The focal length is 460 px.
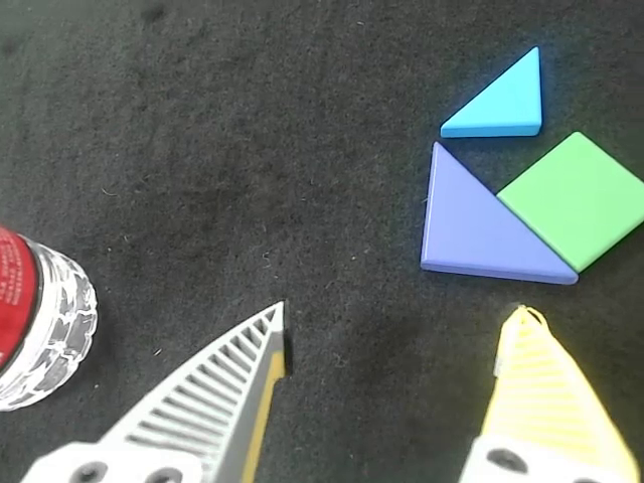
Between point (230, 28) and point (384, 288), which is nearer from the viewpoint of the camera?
point (384, 288)

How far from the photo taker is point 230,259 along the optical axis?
0.175 m

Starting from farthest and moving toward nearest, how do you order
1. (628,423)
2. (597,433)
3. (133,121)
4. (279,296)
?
(133,121), (279,296), (628,423), (597,433)

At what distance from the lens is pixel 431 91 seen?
0.182 metres

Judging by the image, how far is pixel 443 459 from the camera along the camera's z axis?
0.450ft

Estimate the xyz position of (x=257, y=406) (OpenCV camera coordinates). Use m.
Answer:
(-0.012, 0.036, 0.099)

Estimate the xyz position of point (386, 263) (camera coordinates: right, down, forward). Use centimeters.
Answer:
(2.7, 0.9, 16.1)

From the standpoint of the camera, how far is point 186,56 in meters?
0.215

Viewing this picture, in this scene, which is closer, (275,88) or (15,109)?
(275,88)

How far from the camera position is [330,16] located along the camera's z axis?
0.206 m

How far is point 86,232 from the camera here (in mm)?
193

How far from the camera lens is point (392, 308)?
0.510ft

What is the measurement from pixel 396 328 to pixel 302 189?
2.52 inches

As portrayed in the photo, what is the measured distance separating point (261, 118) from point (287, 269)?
0.069m

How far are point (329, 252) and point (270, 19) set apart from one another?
0.118 m

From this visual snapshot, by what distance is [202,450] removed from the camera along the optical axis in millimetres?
80

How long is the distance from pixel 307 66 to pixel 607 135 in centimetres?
11.8
